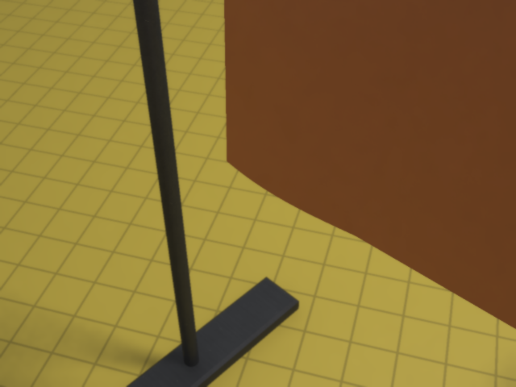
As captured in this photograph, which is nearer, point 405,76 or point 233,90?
point 405,76

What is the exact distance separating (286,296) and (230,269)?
0.052m

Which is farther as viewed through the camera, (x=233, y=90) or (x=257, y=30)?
(x=233, y=90)

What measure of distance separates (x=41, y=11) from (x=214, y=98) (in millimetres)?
269

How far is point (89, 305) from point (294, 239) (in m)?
0.153

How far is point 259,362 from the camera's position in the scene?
1.369 feet

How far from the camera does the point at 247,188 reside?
0.537 metres

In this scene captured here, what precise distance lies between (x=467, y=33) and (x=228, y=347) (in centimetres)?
30.0

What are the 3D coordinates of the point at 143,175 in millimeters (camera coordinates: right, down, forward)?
(-93, -15, 550)

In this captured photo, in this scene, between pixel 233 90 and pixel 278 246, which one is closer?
pixel 233 90

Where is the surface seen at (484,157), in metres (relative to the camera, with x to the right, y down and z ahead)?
(0.055, -0.009, 0.162)

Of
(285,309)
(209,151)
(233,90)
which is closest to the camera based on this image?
(233,90)

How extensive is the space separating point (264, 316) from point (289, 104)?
25.4cm

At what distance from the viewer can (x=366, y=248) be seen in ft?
1.600

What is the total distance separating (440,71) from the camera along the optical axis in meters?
0.159

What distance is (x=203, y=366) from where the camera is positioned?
402 millimetres

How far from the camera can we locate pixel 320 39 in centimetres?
17.6

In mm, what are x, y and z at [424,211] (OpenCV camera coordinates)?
(46, 5, 184)

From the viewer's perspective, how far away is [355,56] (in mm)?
172

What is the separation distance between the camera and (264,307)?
43.4cm

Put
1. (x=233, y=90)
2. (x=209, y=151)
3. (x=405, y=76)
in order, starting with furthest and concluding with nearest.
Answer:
(x=209, y=151)
(x=233, y=90)
(x=405, y=76)

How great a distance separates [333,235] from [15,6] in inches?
19.56

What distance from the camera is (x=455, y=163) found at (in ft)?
0.554
